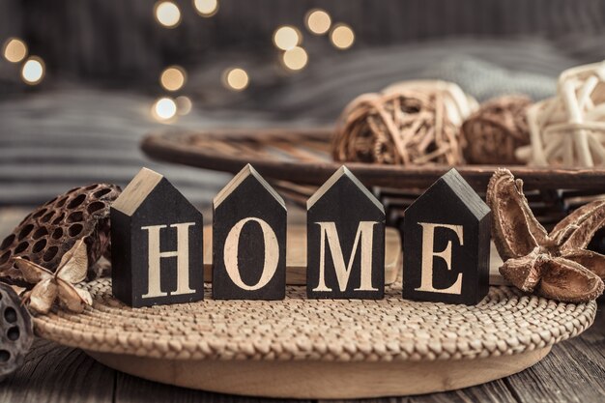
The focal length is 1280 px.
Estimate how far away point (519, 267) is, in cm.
84.2
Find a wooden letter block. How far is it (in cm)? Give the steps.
Pixel: (156, 244)
Opposite edges: (146, 168), (162, 303)
Apparent size = √((162 − 146)² + (303 − 168)²) = 136 px
Actual size ≈ 8.7 cm
Distance from the camera = focal length × actual size ÷ apparent size = 1280 × 8.7 ÷ 136 = 81.9 cm
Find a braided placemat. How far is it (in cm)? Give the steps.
Pixel: (321, 329)
Opposite edges: (39, 329), (591, 321)
Apparent size = √((591 − 39)² + (329 − 321)²) = 552 px
Actual size ≈ 33.4 cm
Distance from the camera = focal length × actual size ÷ apparent size = 1280 × 33.4 ÷ 552 = 77.4 cm
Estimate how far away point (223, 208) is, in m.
0.83
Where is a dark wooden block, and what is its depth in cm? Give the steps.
Pixel: (446, 244)
Opposite edges: (443, 302), (451, 169)
Apparent size = √((451 − 443)² + (302 − 169)²) = 133 px
Actual size ≈ 8.6 cm
Distance from the camera = focal length × actual size ÷ apparent size = 1280 × 8.6 ÷ 133 = 82.8 cm
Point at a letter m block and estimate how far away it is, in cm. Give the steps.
Pixel: (345, 241)
Opposite edges: (342, 166), (347, 298)
Apparent size = √((347 − 342)² + (298 − 166)²) = 132 px
Actual size ≈ 8.5 cm
Distance from the camera = focal length × actual size ÷ apparent size = 1280 × 8.5 ÷ 132 = 82.4 cm
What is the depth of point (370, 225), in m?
0.83
